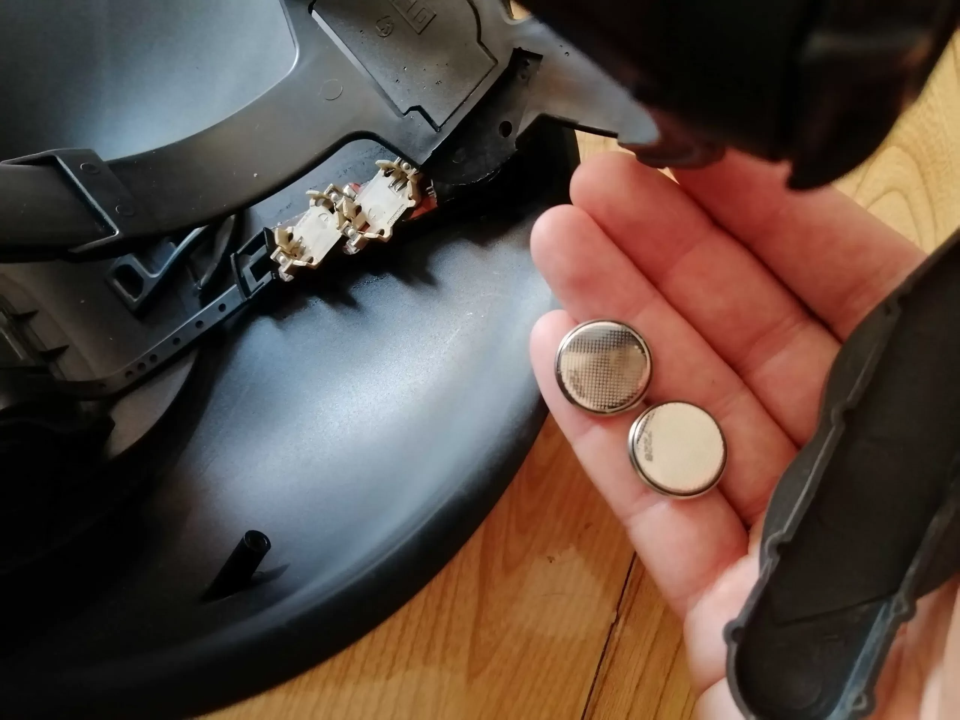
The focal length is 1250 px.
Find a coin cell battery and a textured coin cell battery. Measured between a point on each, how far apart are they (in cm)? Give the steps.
Coin cell battery: pixel (678, 449), depth ≈ 24.9 cm
Textured coin cell battery: pixel (604, 367), depth ≈ 25.4 cm
Gap across the image ≈ 2.2 cm
Depth gap = 25.4 - 24.9 = 0.5 cm
Total distance = sqrt(gap across the image^2 + depth gap^2) = sqrt(2.2^2 + 0.5^2) = 2.3 cm
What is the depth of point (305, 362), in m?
0.277
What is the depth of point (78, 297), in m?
0.285
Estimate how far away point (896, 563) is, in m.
0.211
